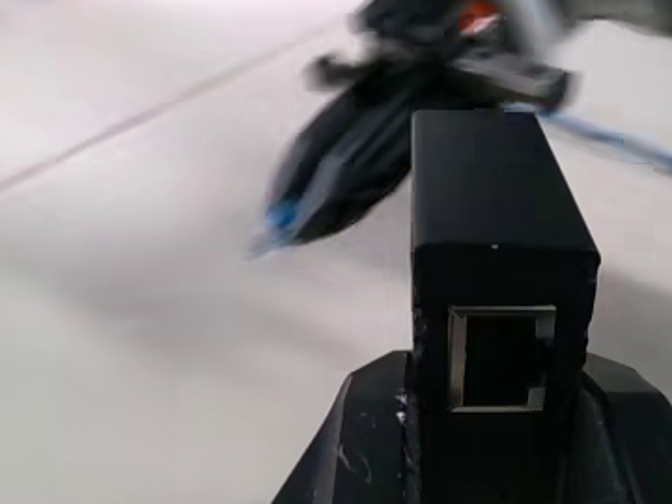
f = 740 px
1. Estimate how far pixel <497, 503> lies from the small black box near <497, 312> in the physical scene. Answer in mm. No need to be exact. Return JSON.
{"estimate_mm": 25}
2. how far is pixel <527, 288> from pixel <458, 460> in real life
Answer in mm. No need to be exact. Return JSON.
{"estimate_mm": 22}
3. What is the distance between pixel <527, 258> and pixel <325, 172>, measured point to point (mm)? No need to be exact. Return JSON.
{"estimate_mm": 164}
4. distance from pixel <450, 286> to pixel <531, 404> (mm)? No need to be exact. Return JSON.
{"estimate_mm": 17}
